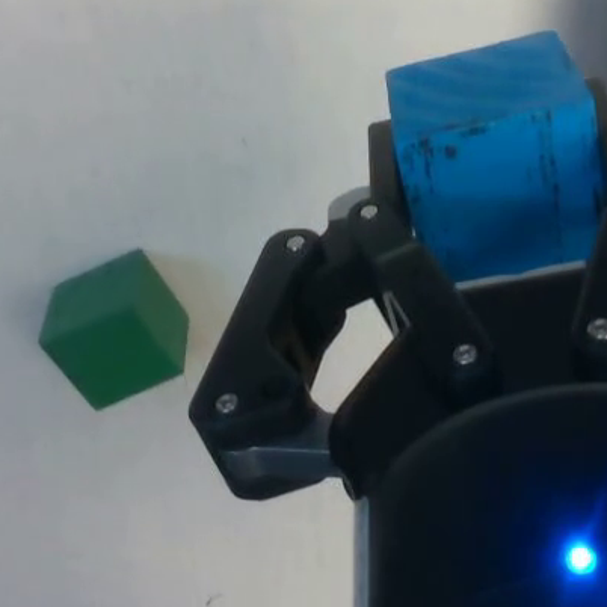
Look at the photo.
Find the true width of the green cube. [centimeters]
Close to 6.9 cm.
